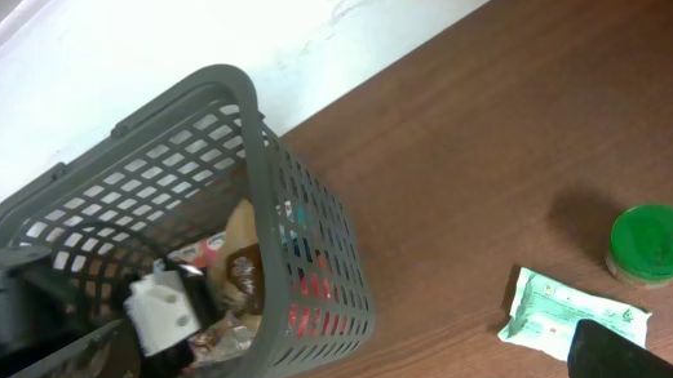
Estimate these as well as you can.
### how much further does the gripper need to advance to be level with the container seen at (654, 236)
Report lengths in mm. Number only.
246

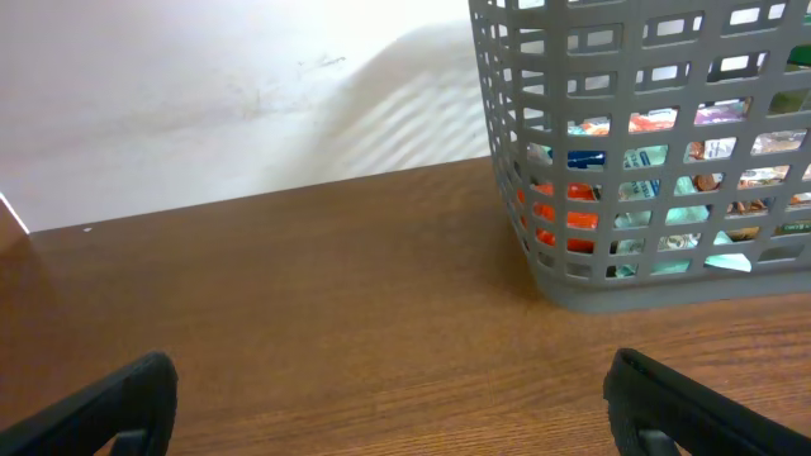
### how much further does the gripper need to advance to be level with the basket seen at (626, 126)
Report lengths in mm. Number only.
166

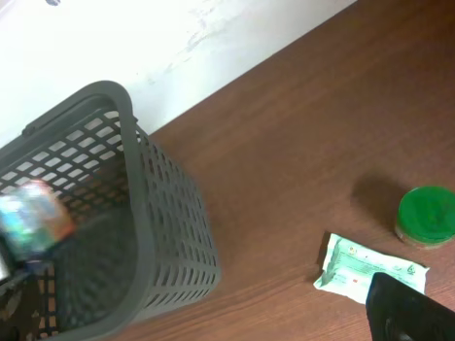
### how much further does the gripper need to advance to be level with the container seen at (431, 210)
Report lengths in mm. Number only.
246

